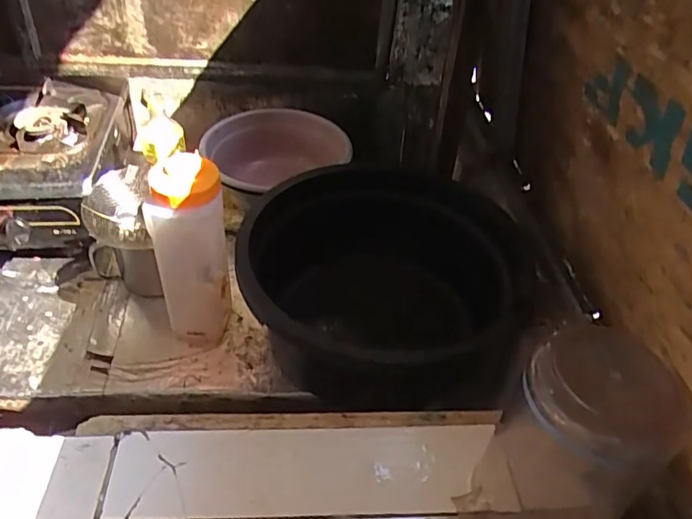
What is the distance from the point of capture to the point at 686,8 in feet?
1.588

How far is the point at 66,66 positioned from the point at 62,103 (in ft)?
1.094

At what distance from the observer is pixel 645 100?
0.550 metres

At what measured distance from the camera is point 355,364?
67.7 centimetres

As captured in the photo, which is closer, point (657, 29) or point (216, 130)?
point (657, 29)

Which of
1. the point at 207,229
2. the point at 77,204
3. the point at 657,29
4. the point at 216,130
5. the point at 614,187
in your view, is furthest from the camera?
the point at 216,130

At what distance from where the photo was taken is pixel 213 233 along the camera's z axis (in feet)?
2.761

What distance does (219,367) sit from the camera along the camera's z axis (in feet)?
2.785

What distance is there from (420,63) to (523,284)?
582 millimetres

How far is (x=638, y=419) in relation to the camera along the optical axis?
0.381 meters

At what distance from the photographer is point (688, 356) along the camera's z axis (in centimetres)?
52.3

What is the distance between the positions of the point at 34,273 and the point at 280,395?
1.771 feet

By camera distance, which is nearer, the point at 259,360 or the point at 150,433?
the point at 150,433

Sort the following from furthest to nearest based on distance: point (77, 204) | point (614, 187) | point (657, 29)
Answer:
1. point (77, 204)
2. point (614, 187)
3. point (657, 29)

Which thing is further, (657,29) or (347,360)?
(347,360)

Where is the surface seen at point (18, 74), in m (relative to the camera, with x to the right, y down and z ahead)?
(-0.806, -0.456, 1.303)

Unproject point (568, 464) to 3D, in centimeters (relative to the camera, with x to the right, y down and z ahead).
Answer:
(21.0, 19.4, 52.6)

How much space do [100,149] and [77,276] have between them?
243 mm

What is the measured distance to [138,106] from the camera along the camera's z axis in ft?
4.432

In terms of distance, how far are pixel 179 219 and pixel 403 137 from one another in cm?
61.3

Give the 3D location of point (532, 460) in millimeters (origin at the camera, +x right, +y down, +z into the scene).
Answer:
(176, 190, 525)

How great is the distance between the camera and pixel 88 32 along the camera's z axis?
132.1 cm

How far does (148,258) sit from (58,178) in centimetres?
21.5
